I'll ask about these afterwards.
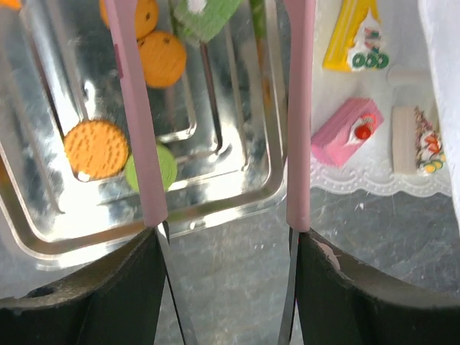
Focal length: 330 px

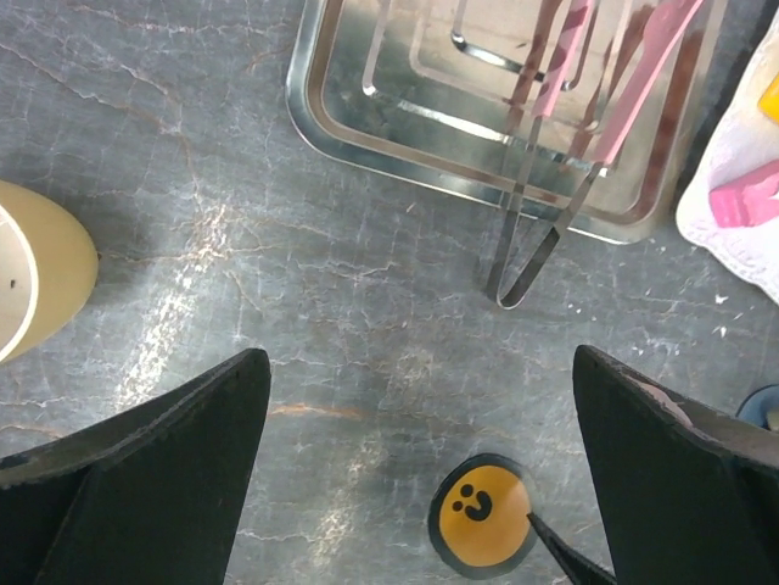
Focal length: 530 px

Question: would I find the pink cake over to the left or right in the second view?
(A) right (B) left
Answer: (A)

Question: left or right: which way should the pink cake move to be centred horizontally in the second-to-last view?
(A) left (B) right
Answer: (A)

